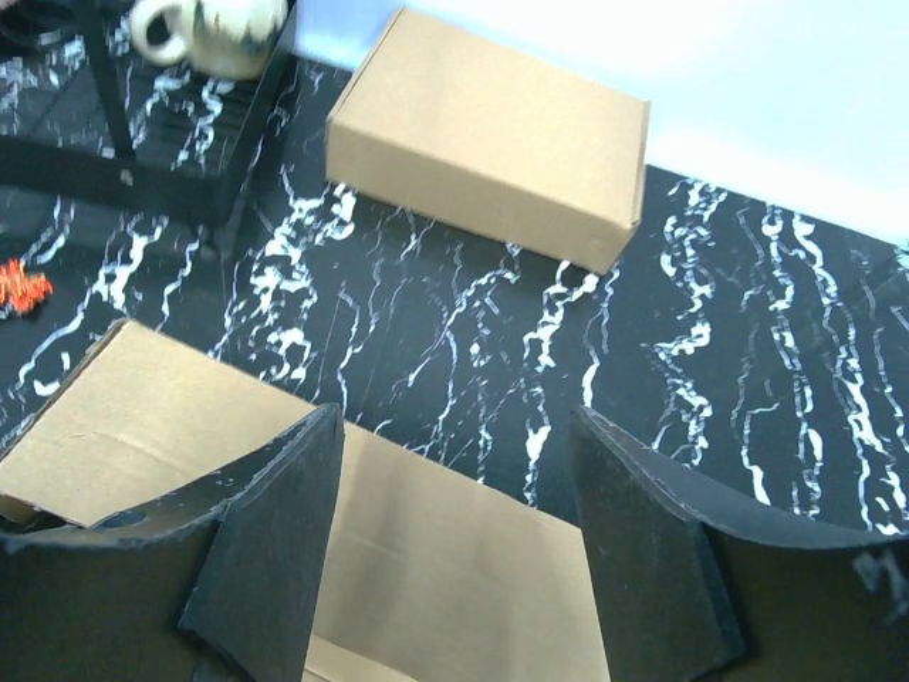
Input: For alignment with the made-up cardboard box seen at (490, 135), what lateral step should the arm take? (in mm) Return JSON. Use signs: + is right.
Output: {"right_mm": 28}
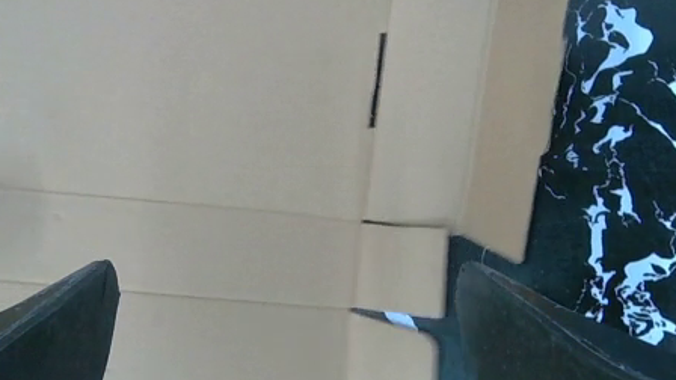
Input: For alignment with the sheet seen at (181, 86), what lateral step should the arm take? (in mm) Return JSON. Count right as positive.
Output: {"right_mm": -66}
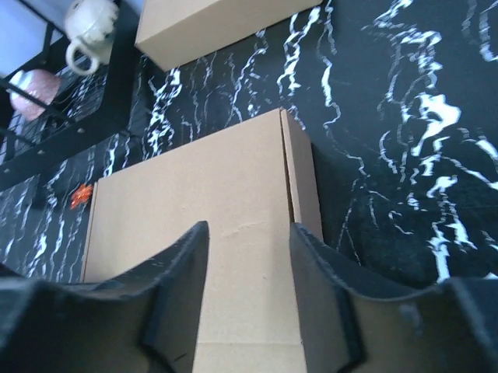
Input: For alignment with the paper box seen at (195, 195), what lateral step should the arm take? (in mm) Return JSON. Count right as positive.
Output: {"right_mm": -49}
